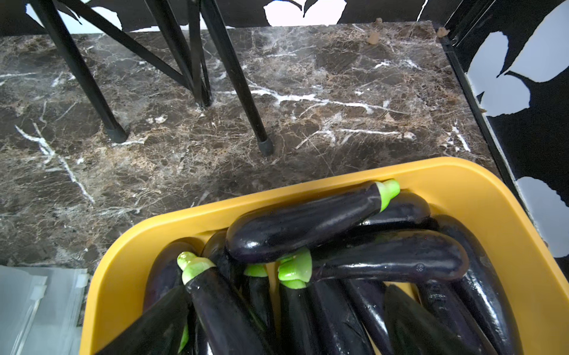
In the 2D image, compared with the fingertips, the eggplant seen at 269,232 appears higher.
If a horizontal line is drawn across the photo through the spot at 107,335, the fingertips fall above it.
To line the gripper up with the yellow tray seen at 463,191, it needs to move 18.2 centimetres right.
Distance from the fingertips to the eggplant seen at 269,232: 7.2 centimetres.
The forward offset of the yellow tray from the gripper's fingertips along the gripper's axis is 11.5 centimetres.
